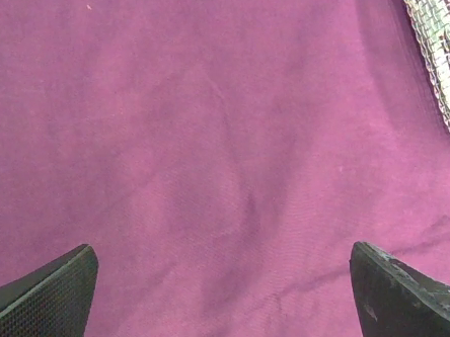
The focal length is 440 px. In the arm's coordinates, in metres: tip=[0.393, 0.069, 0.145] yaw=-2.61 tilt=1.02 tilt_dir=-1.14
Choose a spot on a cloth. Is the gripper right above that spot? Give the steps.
Cloth: at (166, 108)
Where the gripper would land: (190, 257)
Error right in the image ≈ -0.017 m
Error up in the image ≈ 0.092 m
Image right, in the arm's axes = (cos(yaw), sin(yaw)) = (cos(-2.61), sin(-2.61)) = (-0.862, -0.507)
Image up, in the arm's axes = (-sin(yaw), cos(yaw)) = (0.507, -0.862)
Move = error right × image right + error up × image up = -0.017 × (-0.862, -0.507) + 0.092 × (0.507, -0.862) = (0.061, -0.071) m
Target = tip + move = (0.393, 0.069) + (0.061, -0.071) = (0.454, -0.002) m
Distance to move = √(0.061² + (-0.071)²) = 0.094 m
Lined up (within 0.02 m)? 0.094 ≥ 0.02, so no
